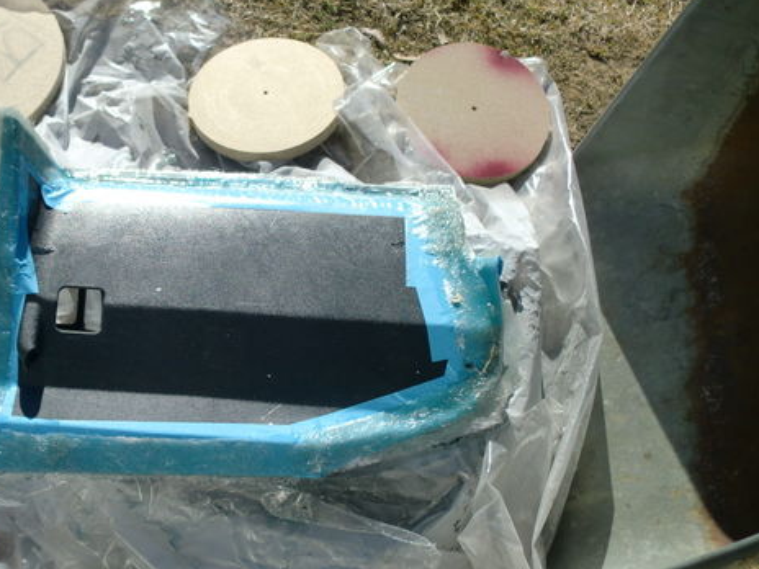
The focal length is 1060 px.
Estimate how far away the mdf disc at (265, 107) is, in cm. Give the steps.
Edges: (186, 97), (343, 97)
True size ≈ 22.2 cm
Size in pixels = 343 − 186 = 157 px
Distance from the camera = focal length × true size / size in pixels = 1060 × 22.2 / 157 = 149.9 cm
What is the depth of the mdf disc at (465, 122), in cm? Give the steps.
Edges: (427, 51), (530, 168)
True size ≈ 21.7 cm
Size in pixels = √((530 − 427)² + (168 − 51)²) = 156 px
Distance from the camera = focal length × true size / size in pixels = 1060 × 21.7 / 156 = 147.4 cm
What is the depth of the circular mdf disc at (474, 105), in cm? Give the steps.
Edges: (429, 50), (532, 165)
True size ≈ 21.6 cm
Size in pixels = √((532 − 429)² + (165 − 50)²) = 154 px
Distance from the camera = focal length × true size / size in pixels = 1060 × 21.6 / 154 = 148.7 cm
